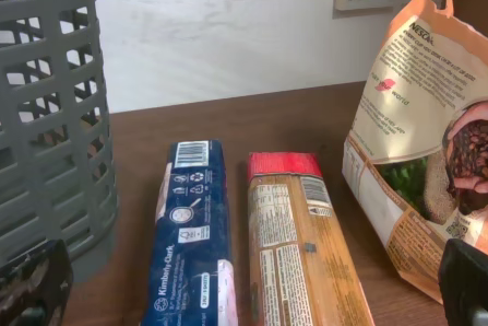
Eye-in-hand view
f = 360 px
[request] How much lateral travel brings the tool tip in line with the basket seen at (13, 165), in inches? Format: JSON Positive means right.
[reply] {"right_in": -5.9}
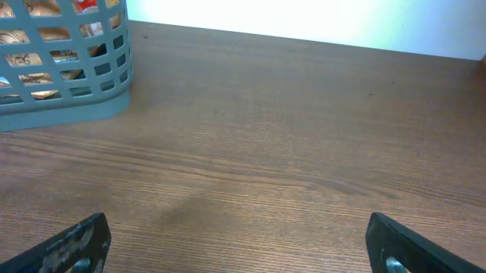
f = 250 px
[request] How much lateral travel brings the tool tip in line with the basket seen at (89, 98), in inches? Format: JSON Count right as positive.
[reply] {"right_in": -7.2}
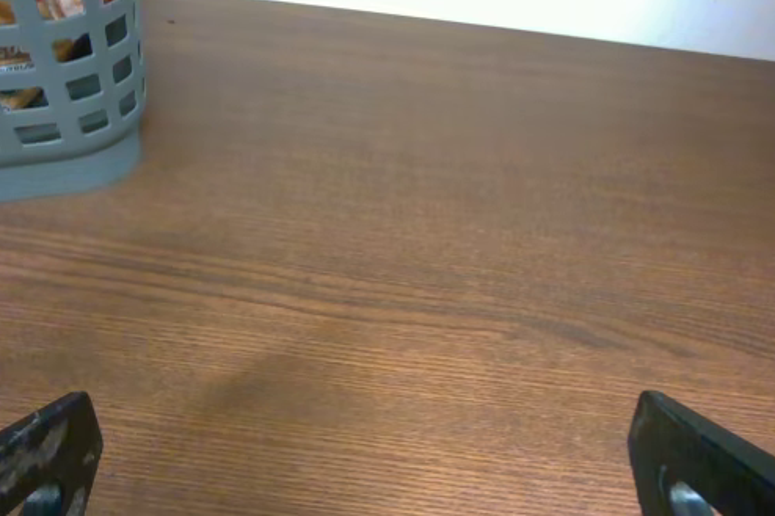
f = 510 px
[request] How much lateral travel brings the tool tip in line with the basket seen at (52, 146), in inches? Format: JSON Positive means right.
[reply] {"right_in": -7.3}
